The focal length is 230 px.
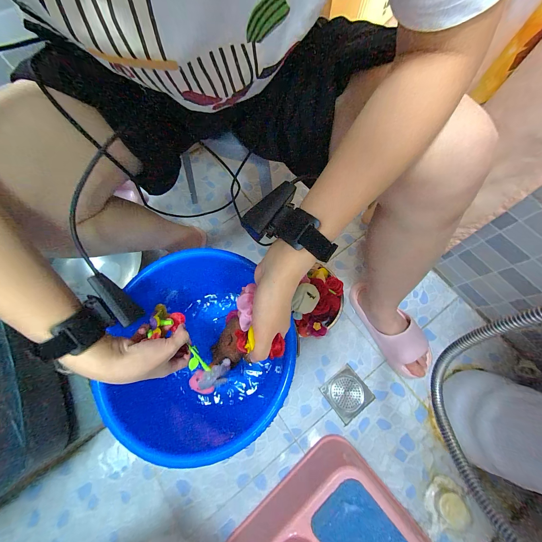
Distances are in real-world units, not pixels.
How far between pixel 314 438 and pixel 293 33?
0.705 metres

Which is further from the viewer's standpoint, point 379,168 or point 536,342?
point 536,342

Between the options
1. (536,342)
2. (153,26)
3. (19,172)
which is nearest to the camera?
(153,26)

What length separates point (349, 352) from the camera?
24.45 inches

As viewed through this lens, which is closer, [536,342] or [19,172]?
[19,172]

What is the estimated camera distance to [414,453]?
1.820 feet

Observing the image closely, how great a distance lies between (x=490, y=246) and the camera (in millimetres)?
499

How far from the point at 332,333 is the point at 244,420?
1.195 feet

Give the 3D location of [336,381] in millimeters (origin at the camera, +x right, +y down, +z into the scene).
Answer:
(169, 286, 599)

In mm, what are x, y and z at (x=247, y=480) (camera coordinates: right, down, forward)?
(-55, 490, 545)

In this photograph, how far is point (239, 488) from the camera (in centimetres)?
54.0

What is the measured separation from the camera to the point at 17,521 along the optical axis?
52.5 centimetres

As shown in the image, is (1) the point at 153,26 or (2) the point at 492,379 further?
(2) the point at 492,379

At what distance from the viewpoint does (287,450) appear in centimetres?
55.5

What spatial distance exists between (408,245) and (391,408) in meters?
0.463

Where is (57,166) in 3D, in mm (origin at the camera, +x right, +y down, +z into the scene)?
(-264, -129, 287)

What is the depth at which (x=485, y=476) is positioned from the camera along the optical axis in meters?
0.508

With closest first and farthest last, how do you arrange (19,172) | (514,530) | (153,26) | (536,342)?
(153,26), (19,172), (514,530), (536,342)

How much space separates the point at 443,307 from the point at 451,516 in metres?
0.462

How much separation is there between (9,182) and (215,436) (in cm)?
39.4

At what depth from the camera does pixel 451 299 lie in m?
0.654

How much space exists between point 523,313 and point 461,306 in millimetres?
125

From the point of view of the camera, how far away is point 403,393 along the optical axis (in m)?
0.583
